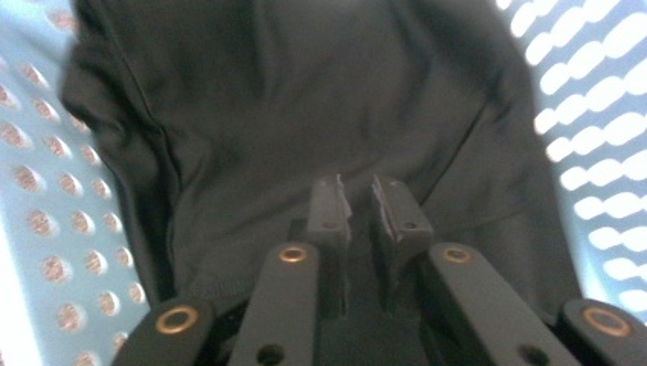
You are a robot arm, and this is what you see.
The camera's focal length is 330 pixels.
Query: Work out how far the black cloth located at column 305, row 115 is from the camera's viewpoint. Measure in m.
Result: 0.159 meters
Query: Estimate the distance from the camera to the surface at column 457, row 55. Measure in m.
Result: 0.167 meters
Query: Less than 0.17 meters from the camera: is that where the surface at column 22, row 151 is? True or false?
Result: true
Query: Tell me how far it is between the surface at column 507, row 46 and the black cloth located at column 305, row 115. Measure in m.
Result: 0.101 meters
